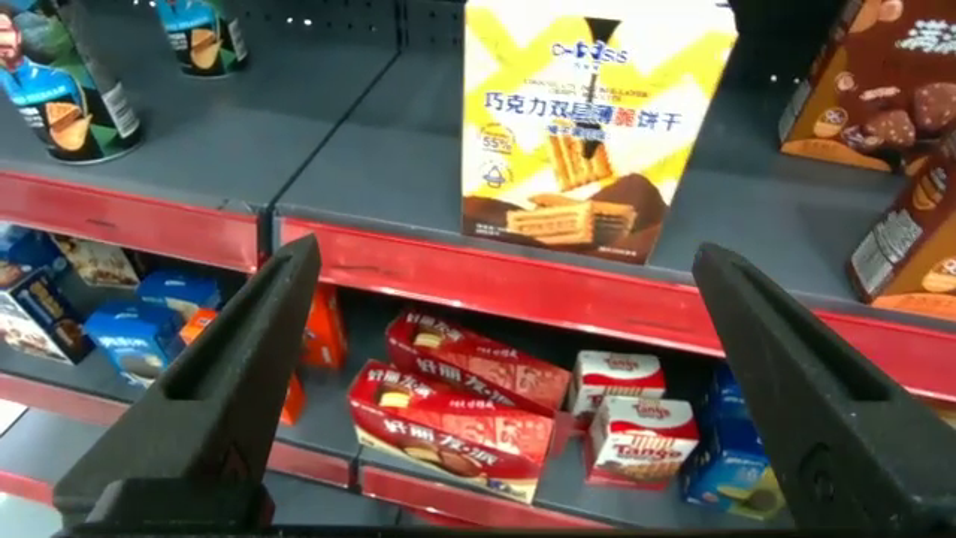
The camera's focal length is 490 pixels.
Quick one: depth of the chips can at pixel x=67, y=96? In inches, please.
Its depth is about 13 inches.

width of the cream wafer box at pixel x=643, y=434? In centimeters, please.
The cream wafer box at pixel x=643, y=434: about 11 centimeters.

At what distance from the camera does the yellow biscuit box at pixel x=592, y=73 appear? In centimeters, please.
It's about 22 centimeters away.

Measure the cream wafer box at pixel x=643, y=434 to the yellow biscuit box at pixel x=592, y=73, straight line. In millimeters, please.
Estimated: 406 millimeters.

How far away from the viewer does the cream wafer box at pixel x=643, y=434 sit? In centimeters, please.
I'd estimate 50 centimeters.

